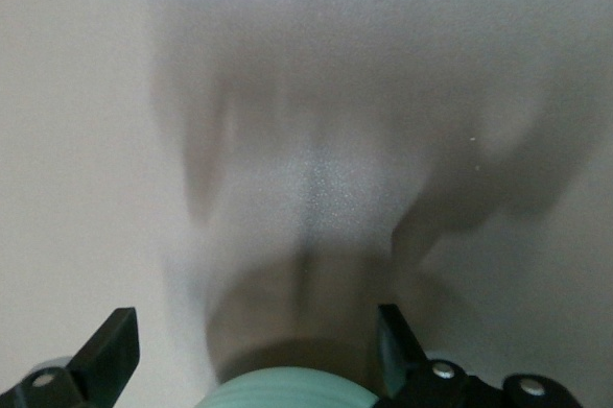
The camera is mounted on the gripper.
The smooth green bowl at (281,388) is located 3.2cm from the end effector's fingertips.
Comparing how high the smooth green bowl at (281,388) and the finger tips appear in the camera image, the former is lower.
